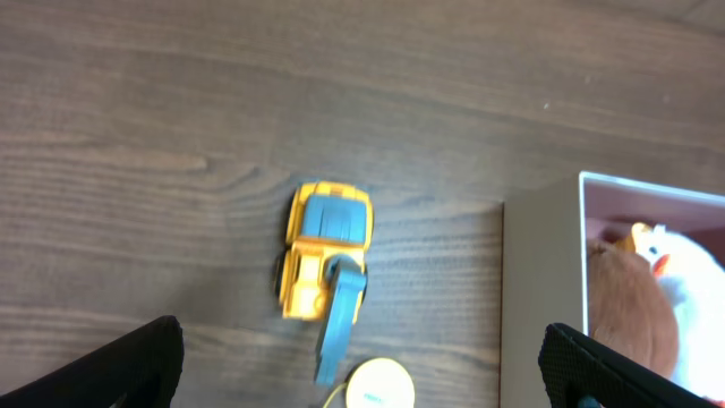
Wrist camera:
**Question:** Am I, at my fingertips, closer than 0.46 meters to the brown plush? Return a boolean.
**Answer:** True

